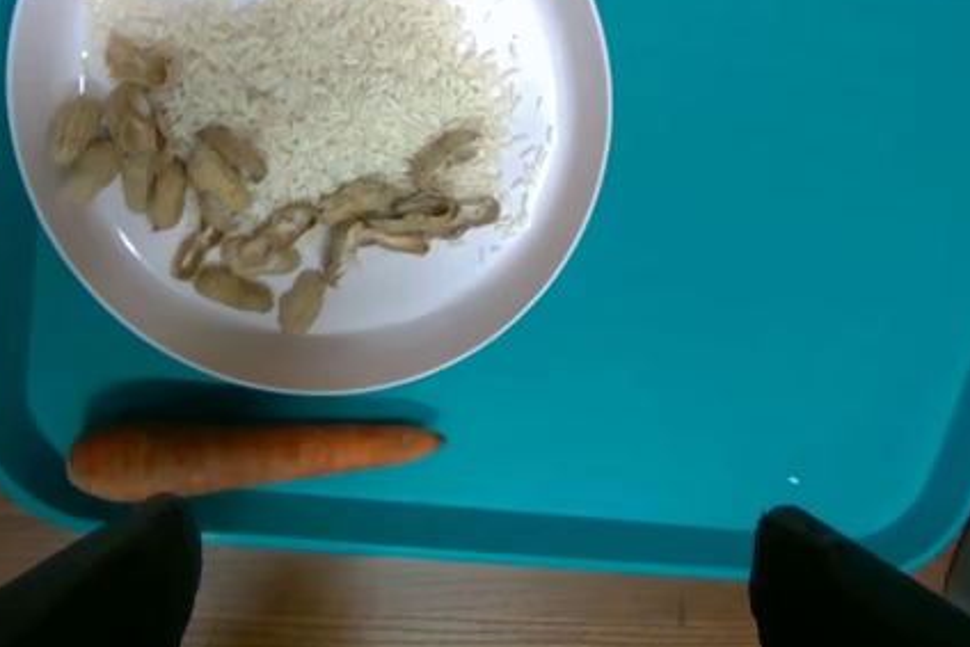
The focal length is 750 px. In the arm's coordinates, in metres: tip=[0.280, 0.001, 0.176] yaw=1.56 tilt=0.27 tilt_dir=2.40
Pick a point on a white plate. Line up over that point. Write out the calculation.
White plate: at (417, 312)
Spot straight below the gripper: (385, 248)
Offset right in the image ≈ 0.011 m
Offset up in the image ≈ -0.026 m
Image right, in the arm's axes = (cos(yaw), sin(yaw)) = (cos(1.56), sin(1.56)) = (0.011, 1.000)
Image up, in the arm's axes = (-sin(yaw), cos(yaw)) = (-1.000, 0.011)
Move = offset right * image right + offset up * image up = 0.011 * (0.011, 1.000) + (-0.026) * (-1.000, 0.011) = (0.026, 0.011) m
Goal = tip + move = (0.280, 0.001) + (0.026, 0.011) = (0.306, 0.012) m
Distance to move = sqrt(0.026^2 + 0.011^2) = 0.028 m
Lined up before the move (within 0.02 m)? 0.028 >= 0.02, so no
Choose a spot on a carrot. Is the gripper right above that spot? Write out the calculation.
Carrot: at (138, 460)
Spot straight below the gripper: (385, 248)
Offset right in the image ≈ -0.086 m
Offset up in the image ≈ -0.069 m
Image right, in the arm's axes = (cos(yaw), sin(yaw)) = (cos(1.56), sin(1.56)) = (0.011, 1.000)
Image up, in the arm's axes = (-sin(yaw), cos(yaw)) = (-1.000, 0.011)
Move = offset right * image right + offset up * image up = -0.086 * (0.011, 1.000) + (-0.069) * (-1.000, 0.011) = (0.068, -0.087) m
Goal = tip + move = (0.280, 0.001) + (0.068, -0.087) = (0.348, -0.086) m
Distance to move = sqrt(0.068^2 + (-0.087)^2) = 0.110 m
Lined up (within 0.02 m)? 0.110 >= 0.02, so no
